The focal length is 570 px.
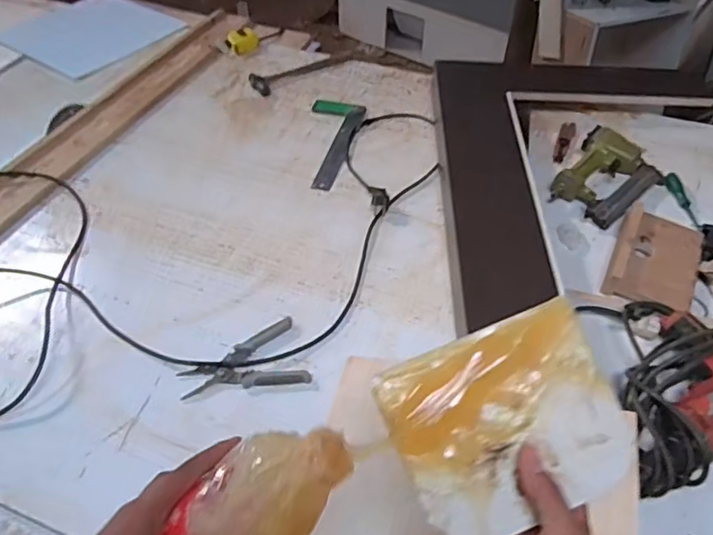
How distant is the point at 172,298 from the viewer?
38.67 inches

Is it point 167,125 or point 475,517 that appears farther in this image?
point 167,125

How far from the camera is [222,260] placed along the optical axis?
41.09 inches

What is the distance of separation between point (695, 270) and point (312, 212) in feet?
2.301

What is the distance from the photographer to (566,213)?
3.582 ft

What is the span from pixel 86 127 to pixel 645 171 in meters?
1.244

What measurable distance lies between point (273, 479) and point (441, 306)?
610mm

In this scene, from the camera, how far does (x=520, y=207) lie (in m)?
1.013

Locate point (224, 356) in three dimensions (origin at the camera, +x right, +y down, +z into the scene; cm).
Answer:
(-20.5, 13.9, 89.0)

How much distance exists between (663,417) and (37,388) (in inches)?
35.57

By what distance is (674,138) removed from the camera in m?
1.282

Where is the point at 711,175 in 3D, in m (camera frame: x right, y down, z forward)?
(0.755, -0.196, 1.181)

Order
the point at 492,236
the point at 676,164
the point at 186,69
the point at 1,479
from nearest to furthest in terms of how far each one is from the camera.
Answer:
the point at 1,479
the point at 492,236
the point at 676,164
the point at 186,69

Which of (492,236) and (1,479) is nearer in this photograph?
(1,479)

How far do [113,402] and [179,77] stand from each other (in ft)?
3.298

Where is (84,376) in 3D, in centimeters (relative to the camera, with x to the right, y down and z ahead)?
(-42.1, 16.9, 89.2)

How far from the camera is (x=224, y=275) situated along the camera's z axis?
1021mm

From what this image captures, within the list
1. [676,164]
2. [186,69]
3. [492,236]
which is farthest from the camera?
[186,69]

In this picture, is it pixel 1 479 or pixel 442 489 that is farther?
pixel 1 479

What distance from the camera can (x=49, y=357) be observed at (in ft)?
2.979

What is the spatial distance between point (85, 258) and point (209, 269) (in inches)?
9.57

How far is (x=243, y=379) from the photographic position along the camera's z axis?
0.861m

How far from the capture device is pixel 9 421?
841mm
